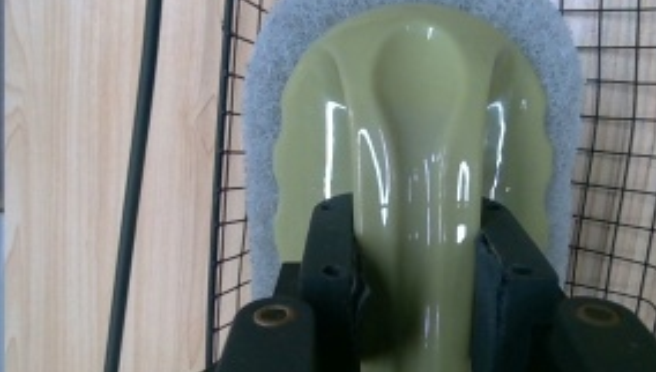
Q1. Is the scrubber located at (410, 162) nearer the camera than the spot at pixel (280, 86) is? (Y/N)
A1. Y

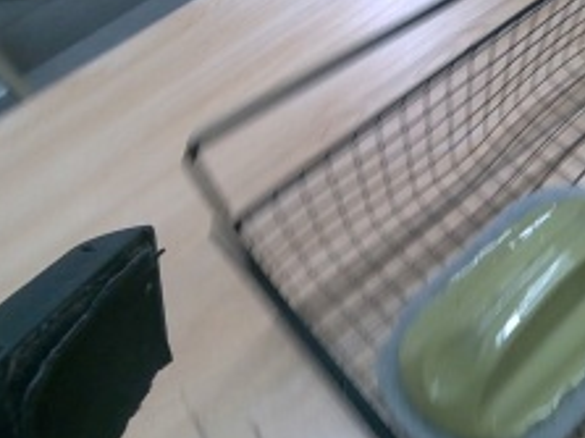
Q2. Is the spot at pixel (274, 394) nearer the camera than the spot at pixel (69, 111) is? (Y/N)
A2. Y

